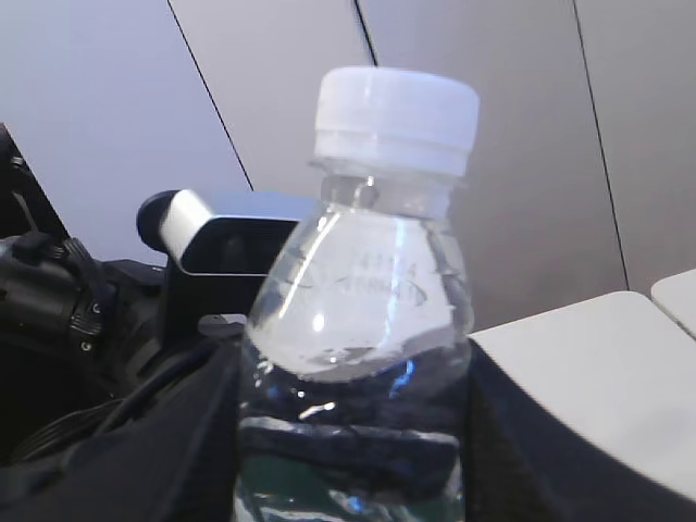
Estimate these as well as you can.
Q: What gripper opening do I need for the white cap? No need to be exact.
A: 17 millimeters
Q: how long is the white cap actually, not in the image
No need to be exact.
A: 30 millimeters
